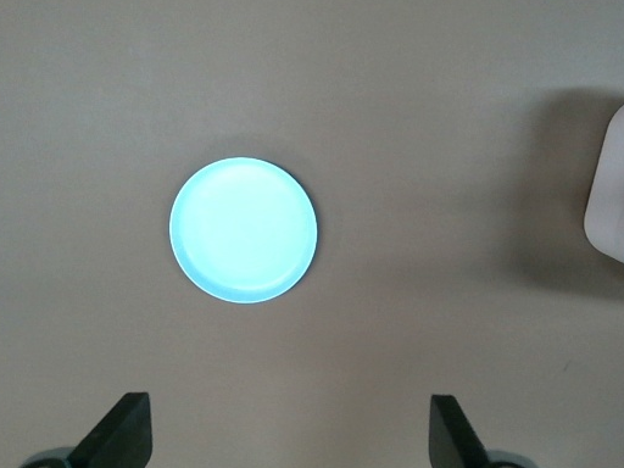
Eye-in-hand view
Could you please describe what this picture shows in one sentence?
A pale blue round object that looks like a plate or disc lies on a plain greyish-brown surface, with part of a white object at the right edge and two dark gripper fingers at the bottom.
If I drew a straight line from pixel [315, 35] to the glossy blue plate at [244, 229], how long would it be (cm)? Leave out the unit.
25.3
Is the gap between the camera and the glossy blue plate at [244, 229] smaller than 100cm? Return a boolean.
True
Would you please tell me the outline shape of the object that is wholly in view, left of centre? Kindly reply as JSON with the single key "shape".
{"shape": "circle"}
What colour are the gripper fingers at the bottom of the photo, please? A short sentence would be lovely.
The gripper fingers are black.
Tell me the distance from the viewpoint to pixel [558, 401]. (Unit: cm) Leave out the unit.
64.2
